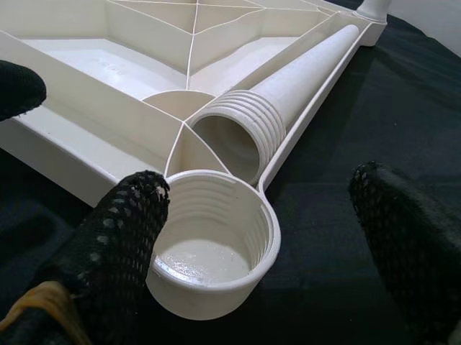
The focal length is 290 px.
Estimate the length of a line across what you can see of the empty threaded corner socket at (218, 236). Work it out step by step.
True size: about 6.5 cm
Edges: (201, 320), (231, 175)
Size in pixels = sqrt((231 - 201)^2 + (320 - 175)^2) = 148 px
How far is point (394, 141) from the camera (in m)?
0.28
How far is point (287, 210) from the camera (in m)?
0.19
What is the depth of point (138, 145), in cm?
19.6
